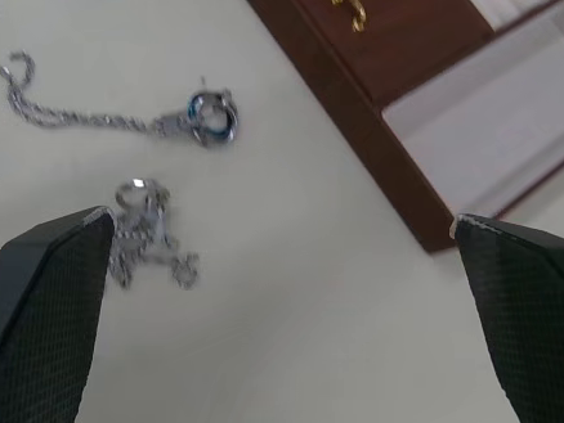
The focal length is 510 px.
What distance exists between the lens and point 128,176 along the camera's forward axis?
0.193 metres

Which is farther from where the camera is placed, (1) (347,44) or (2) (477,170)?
(2) (477,170)

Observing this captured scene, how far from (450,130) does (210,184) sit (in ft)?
0.386

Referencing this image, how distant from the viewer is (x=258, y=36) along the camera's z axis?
225 millimetres

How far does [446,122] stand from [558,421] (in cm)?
18.4

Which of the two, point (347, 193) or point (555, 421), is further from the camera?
point (347, 193)

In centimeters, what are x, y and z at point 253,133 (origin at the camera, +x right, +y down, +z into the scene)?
(-1.2, -3.4, 21.3)

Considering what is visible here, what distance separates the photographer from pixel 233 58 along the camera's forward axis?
219 millimetres

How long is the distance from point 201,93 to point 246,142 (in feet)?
0.090

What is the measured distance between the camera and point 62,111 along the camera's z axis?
0.191m

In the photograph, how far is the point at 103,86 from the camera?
0.650 ft

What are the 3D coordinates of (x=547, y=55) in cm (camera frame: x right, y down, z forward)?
(14.2, -8.3, 27.2)

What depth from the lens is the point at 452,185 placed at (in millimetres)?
233

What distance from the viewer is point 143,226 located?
0.179 meters

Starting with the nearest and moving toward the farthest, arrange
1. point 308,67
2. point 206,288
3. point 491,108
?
point 206,288 < point 308,67 < point 491,108

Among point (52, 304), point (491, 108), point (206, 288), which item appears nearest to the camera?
point (52, 304)

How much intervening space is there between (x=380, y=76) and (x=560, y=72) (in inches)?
5.04

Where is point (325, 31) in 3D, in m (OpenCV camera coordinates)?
(0.018, -0.074, 0.204)

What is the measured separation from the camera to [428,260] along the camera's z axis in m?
0.224

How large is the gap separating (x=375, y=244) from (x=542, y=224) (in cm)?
9.1

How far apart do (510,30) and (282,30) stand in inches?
4.25

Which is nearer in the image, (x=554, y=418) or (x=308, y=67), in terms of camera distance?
(x=554, y=418)

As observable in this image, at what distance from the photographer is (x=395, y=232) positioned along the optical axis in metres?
0.223
